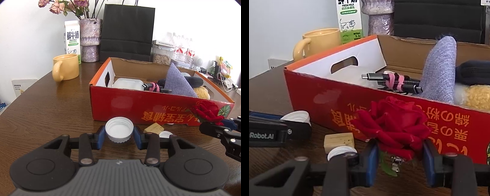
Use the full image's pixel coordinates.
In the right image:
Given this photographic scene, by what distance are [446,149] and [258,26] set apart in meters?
1.435

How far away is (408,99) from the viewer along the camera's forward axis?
0.594 ft

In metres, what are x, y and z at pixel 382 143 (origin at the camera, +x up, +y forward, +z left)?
(-0.027, 0.129, -0.007)

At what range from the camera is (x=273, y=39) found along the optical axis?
1220 millimetres

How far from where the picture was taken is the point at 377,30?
0.681 m

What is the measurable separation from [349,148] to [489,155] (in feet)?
0.441

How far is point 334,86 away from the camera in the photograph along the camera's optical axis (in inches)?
9.02

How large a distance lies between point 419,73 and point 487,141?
0.895 feet

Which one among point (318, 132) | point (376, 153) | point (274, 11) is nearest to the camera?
point (376, 153)

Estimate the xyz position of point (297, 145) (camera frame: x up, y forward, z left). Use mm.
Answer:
(-55, 254, 86)

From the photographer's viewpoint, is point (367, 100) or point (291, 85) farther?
point (291, 85)

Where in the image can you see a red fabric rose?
(392,127)

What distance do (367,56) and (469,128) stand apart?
0.947 ft

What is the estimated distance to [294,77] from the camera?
10.64 inches

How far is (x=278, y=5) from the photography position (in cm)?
108.3

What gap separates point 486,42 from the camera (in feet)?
1.718

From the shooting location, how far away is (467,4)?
0.487 meters

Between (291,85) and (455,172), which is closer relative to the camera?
(455,172)
